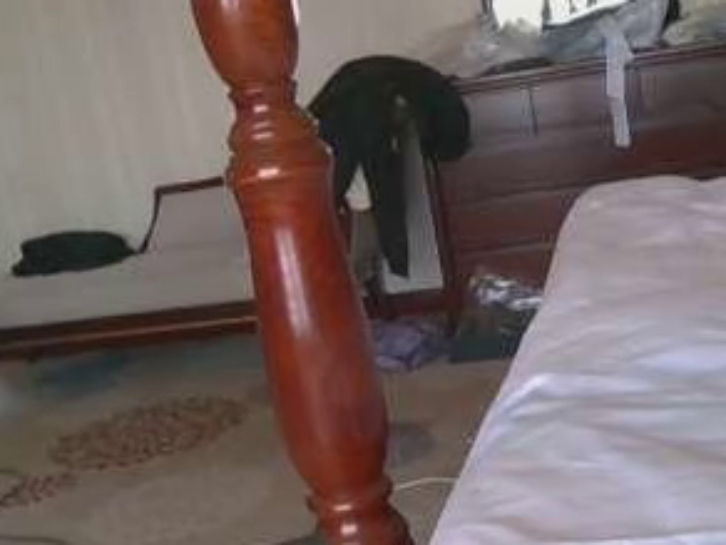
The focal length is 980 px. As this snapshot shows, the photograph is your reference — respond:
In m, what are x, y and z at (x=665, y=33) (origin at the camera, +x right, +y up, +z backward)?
(1.011, 0.802, -3.217)

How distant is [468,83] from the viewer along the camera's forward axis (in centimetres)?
331.6

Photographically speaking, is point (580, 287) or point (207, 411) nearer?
point (580, 287)

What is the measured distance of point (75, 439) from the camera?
3103 mm

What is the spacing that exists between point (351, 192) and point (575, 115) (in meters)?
0.79

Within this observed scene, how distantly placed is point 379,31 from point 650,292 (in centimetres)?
302.2

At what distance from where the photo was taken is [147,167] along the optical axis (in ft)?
13.77

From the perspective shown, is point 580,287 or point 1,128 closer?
point 580,287

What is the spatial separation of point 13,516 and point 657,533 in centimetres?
234.3

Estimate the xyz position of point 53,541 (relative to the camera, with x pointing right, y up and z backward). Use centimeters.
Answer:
(-70.0, -61.7, -232.4)

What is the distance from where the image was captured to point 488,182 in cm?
337.0

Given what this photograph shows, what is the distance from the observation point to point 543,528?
51.4cm

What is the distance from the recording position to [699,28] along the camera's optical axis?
10.257ft

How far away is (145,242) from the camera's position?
4.18 metres

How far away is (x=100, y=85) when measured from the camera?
4179 mm

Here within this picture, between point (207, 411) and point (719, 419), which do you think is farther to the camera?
point (207, 411)

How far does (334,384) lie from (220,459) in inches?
75.36
